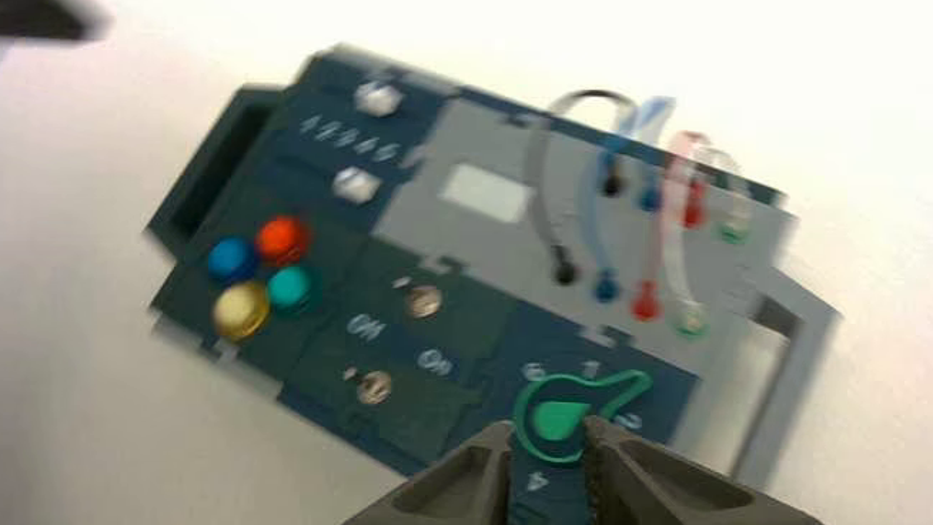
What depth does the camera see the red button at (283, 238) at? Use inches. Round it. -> About 14 inches.
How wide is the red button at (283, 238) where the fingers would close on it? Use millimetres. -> About 31 millimetres.
